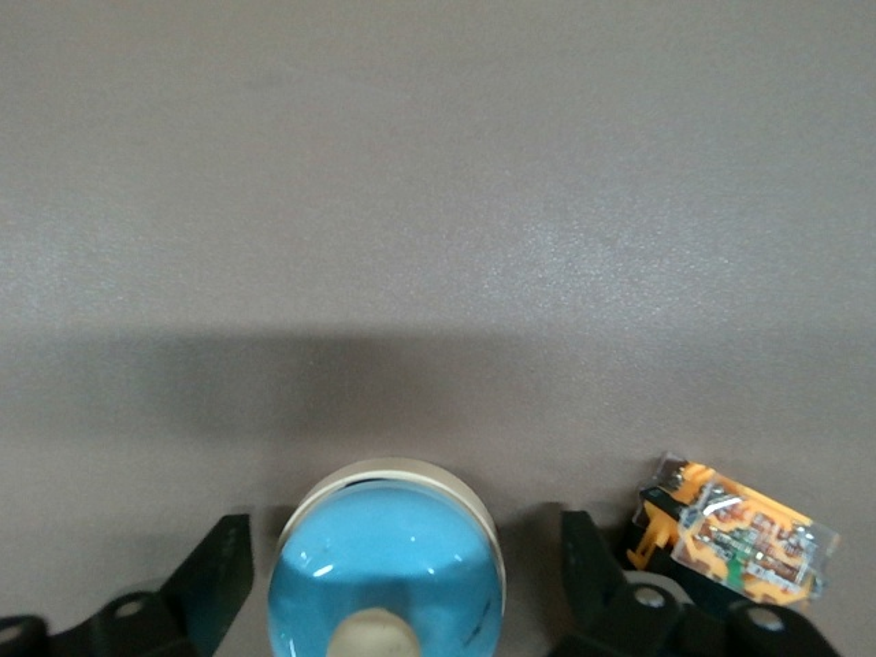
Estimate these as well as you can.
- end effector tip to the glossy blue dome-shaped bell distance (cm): 4.7
